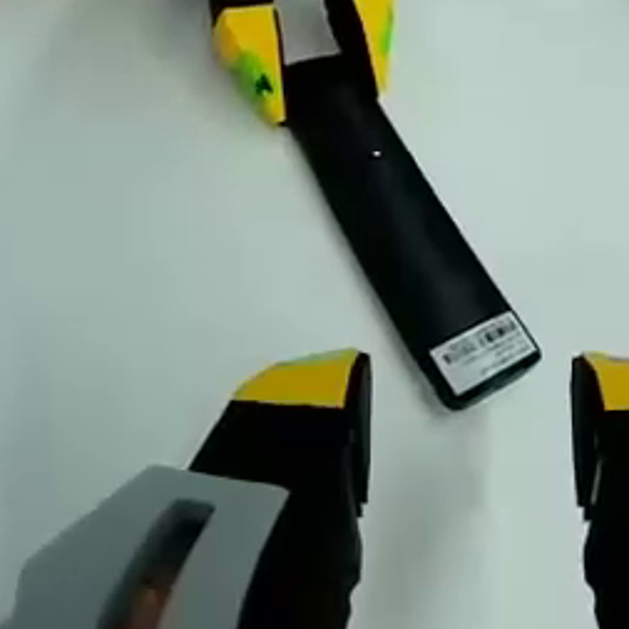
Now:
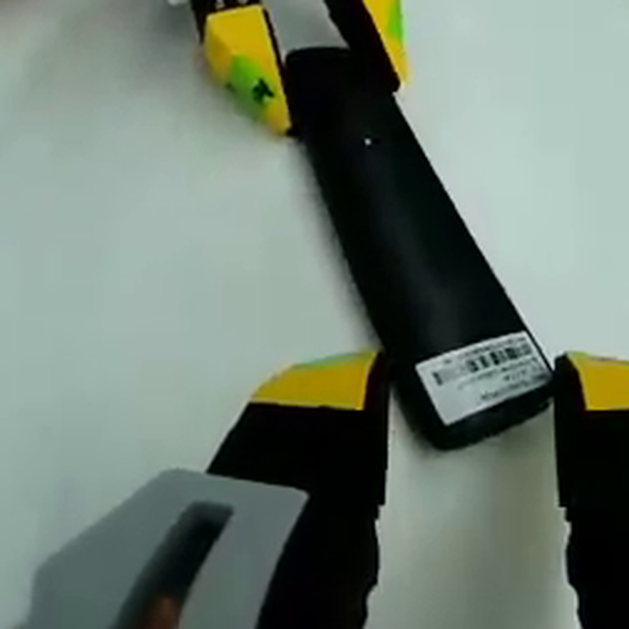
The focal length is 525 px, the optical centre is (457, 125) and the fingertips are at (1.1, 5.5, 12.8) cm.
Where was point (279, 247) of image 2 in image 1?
[278, 230]
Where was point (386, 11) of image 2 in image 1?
[379, 29]
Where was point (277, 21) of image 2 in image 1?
[284, 20]
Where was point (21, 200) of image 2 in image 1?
[43, 172]
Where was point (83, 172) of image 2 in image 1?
[103, 147]
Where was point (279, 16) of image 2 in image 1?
[286, 13]
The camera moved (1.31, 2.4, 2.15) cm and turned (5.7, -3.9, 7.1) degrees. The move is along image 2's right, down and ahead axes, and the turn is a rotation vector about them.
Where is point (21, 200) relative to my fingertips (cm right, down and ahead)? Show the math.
Match in image 1: (43, 172)
Lens distortion: too large to triangulate
Depth ≈ 13.6 cm
Right of the camera ≈ -15.5 cm
Down from the camera ≈ 2.7 cm
From the fingertips = (right, down, depth) − fingertips = (-15.5, 2.7, 13.6) − (1.1, 5.5, 12.8) = (-16.6, -2.8, 0.8) cm
Between the fingers? no
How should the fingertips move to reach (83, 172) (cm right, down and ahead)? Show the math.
Match in image 1: (103, 147)
Lens distortion: too large to triangulate
Depth ≈ 15.2 cm
Right of the camera ≈ -13.4 cm
Down from the camera ≈ 1.7 cm
From the fingertips = (right, down, depth) − fingertips = (-13.4, 1.7, 15.2) − (1.1, 5.5, 12.8) = (-14.5, -3.8, 2.4) cm
Between the fingers? no
